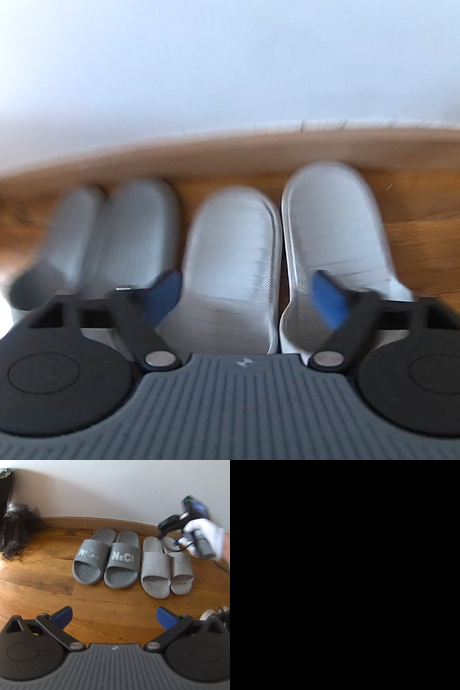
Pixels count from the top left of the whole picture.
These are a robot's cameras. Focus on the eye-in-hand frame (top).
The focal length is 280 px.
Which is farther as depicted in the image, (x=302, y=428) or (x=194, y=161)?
(x=194, y=161)

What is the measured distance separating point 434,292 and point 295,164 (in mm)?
312

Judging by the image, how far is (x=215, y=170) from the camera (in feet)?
1.61

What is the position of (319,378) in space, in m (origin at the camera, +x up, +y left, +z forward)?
(-0.034, -0.020, 0.056)

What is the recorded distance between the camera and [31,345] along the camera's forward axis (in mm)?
61

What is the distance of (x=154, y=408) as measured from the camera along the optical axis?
0.161 feet

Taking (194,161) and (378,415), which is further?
(194,161)

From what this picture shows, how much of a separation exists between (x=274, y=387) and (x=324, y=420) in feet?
0.05

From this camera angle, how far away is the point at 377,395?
48 millimetres

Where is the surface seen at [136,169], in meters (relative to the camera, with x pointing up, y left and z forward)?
(0.117, 0.182, 0.526)

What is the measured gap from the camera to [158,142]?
0.46 meters

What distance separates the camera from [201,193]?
0.52 metres

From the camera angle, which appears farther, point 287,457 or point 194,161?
point 194,161

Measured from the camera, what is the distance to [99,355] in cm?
6.1

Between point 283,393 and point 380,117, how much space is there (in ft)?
1.21

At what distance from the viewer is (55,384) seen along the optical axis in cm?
5.0

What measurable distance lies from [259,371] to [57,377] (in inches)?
1.92

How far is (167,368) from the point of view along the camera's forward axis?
0.201 feet

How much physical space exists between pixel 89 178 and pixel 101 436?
0.63m

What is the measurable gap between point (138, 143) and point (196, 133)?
0.12 metres

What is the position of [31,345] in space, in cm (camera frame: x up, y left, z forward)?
(-3.2, 5.6, 6.1)
